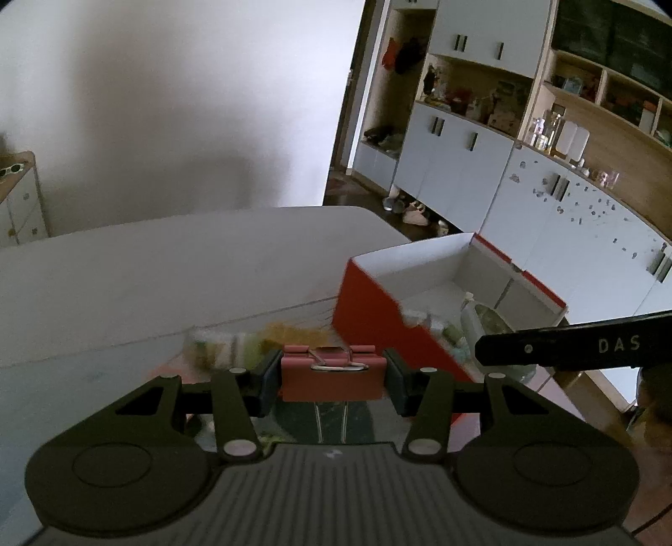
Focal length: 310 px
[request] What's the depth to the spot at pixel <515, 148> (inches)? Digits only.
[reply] 61.5
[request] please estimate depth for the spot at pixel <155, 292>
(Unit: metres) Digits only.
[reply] 0.389
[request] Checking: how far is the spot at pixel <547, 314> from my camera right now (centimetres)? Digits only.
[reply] 39.1
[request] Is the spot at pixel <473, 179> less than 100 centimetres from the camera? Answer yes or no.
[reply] no
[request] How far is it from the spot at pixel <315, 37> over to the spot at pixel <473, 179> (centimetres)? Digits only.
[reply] 146.7
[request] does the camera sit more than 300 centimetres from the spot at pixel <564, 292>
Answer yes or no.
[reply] no
